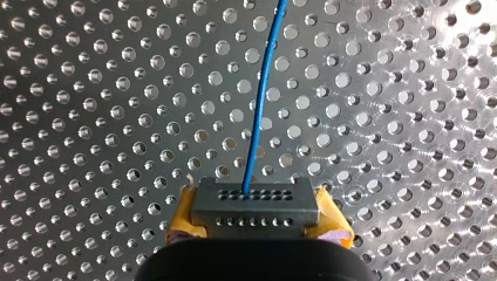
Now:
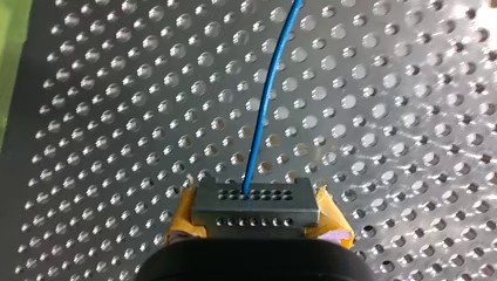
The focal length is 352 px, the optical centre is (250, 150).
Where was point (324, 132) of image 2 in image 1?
[308, 142]
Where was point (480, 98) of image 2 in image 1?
[461, 104]
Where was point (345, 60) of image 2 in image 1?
[328, 69]
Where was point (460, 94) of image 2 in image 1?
[441, 100]
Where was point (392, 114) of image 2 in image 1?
[375, 122]
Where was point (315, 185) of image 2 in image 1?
hidden
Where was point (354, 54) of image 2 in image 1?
[337, 62]
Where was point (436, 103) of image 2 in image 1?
[419, 110]
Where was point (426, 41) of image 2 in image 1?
[407, 48]
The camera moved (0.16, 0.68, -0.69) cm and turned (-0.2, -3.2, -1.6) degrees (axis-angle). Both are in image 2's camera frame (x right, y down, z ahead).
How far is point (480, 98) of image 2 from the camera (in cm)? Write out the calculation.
Same point in image 1: (461, 104)
Lens distortion: small
Corrected for the turn = (461, 104) rotated by (0.2, 3.2, 1.6) degrees = (490, 107)
Shift in x = 490 - 480 = 10 px
Pixels from centre = 490 - 250 = 240 px
Depth = (focal length * move right - pixels from centre * move ahead) / shift = (352 * 0.16 - 240 * (-0.69)) / 10 = (56.32 - (-165.6)) / 10 = 221.92 / 10 = 22.2 cm
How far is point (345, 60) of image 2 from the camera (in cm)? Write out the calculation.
Same point in image 1: (328, 69)
Lens distortion: small
Corrected for the turn = (328, 69) rotated by (0.2, 3.2, 1.6) degrees = (351, 69)
Shift in y = 69 - 60 = 9 px, too small to triangulate
Depth by eye: about 22.6 cm
